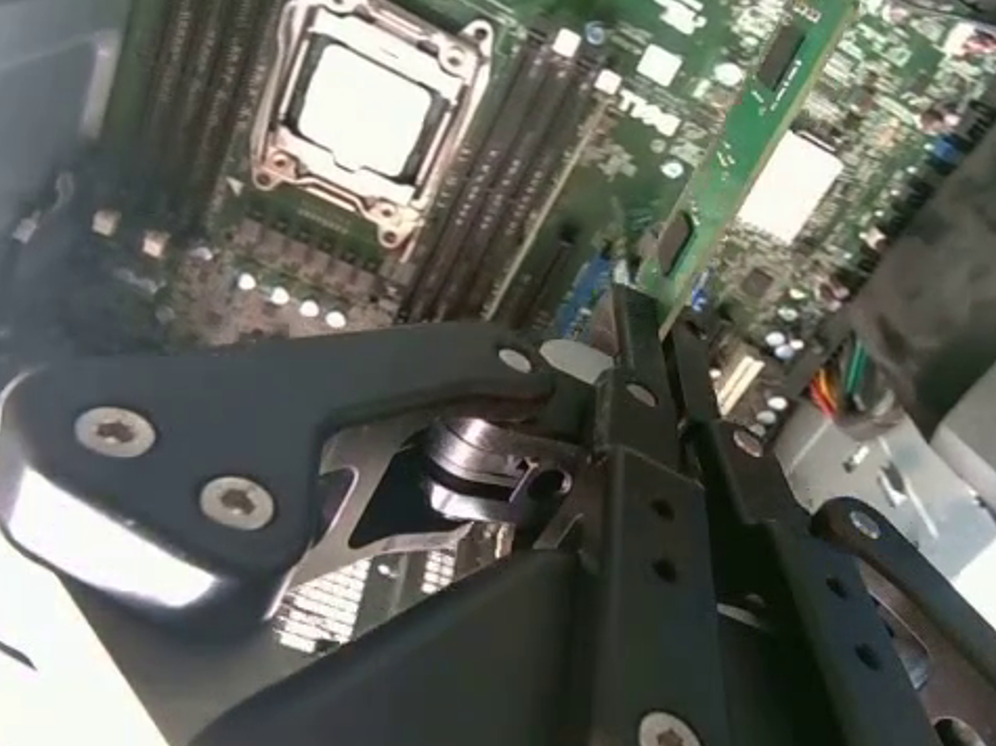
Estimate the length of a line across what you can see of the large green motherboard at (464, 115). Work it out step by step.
Actual span ~ 33.7 cm
Opposite edges: (112, 115), (948, 115)
Span in pixels = 948 - 112 = 836 px
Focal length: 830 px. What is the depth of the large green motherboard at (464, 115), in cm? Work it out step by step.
Depth = focal length * actual span / span in pixels = 830 * 33.7 / 836 = 33.5 cm
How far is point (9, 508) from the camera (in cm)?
7.0
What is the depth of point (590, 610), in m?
0.080
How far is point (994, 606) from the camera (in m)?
0.283
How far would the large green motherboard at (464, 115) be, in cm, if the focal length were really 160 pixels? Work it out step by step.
Depth = focal length * actual span / span in pixels = 160 * 33.7 / 836 = 6.4 cm
